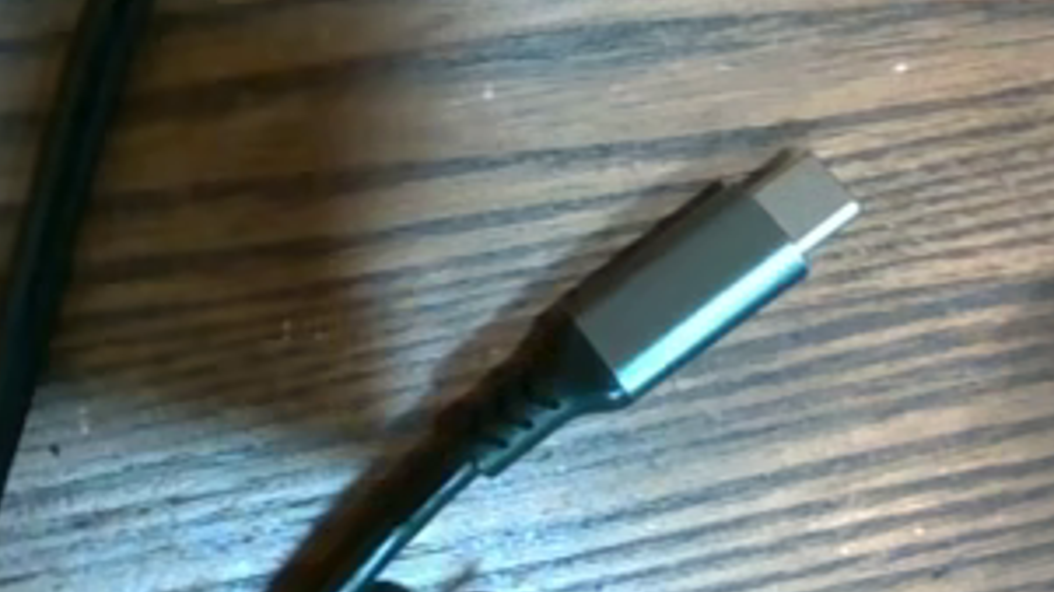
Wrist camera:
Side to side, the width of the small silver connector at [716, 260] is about 1.2 centimeters.
